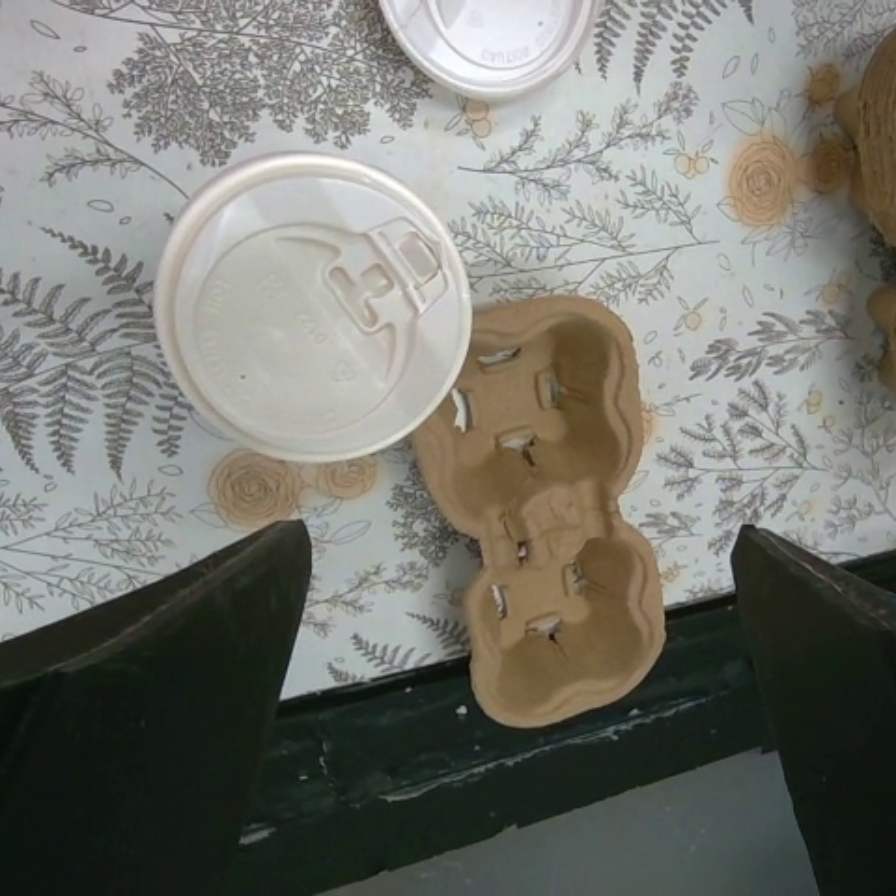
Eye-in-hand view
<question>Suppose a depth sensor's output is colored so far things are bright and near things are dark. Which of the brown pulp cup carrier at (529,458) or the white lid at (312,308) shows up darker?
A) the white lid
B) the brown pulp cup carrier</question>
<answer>A</answer>
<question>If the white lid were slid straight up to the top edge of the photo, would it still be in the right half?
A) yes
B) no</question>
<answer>B</answer>
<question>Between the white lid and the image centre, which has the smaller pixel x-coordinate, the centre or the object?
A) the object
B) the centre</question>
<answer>A</answer>
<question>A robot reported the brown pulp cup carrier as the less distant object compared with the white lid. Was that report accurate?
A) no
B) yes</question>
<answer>A</answer>
